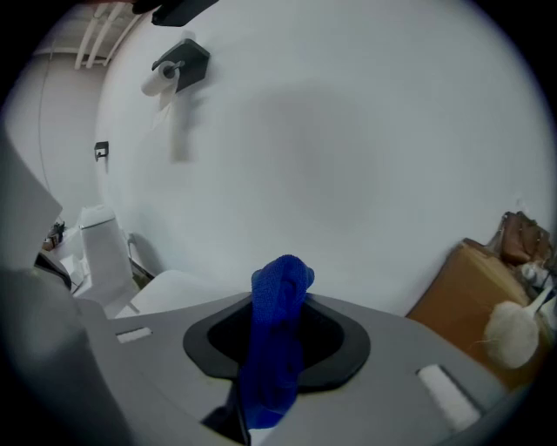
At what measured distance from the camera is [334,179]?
246mm

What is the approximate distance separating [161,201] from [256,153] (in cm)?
44.1

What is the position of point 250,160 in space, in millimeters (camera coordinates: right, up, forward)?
(-63, 144, 278)

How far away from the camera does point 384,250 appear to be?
26.4cm

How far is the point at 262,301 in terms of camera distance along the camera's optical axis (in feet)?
0.256

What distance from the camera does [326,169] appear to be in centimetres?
24.4

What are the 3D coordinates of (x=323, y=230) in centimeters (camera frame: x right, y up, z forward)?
(10.2, -1.4, 28.9)

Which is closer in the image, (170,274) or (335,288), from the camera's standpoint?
(170,274)

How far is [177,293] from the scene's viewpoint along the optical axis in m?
0.227

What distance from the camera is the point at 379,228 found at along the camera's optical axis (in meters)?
0.252

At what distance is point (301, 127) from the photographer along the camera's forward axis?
227 mm

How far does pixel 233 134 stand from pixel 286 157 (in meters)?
0.142

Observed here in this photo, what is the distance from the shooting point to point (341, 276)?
1.042ft

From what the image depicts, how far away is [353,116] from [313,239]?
0.277 meters

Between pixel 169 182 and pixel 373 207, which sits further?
pixel 169 182

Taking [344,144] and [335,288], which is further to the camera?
[335,288]

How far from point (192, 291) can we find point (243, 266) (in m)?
0.174
